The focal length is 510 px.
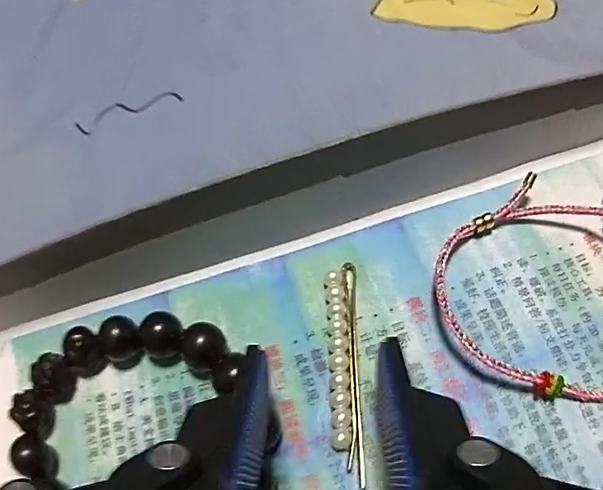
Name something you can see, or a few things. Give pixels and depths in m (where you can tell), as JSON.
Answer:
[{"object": "pearl hairpin", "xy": [346, 374], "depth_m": 0.141}, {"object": "blue cartoon-print bedspread", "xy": [243, 20], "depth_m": 0.260}, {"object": "pink cord bracelet", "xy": [524, 308]}, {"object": "dark bead bracelet", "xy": [128, 350]}]

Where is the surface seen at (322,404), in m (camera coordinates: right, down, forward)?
(0.006, 0.045, 0.137)

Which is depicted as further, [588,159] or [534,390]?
[588,159]

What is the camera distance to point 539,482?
6.8 centimetres

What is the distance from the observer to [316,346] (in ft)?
0.484

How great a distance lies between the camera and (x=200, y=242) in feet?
0.518

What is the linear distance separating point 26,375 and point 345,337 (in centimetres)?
10.9

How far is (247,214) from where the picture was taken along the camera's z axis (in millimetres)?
156

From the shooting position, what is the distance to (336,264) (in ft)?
0.531

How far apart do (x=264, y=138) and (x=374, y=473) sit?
0.133 m

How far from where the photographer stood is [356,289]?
0.511 ft

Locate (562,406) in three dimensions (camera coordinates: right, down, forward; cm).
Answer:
(7.3, 4.6, 12.5)

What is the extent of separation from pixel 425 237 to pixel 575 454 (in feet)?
0.273

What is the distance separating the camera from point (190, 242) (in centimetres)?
15.7

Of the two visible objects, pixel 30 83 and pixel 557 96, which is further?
pixel 30 83

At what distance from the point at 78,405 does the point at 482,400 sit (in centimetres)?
12.2

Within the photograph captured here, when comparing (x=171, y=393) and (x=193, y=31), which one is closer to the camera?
(x=171, y=393)

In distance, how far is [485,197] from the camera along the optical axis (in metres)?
0.166
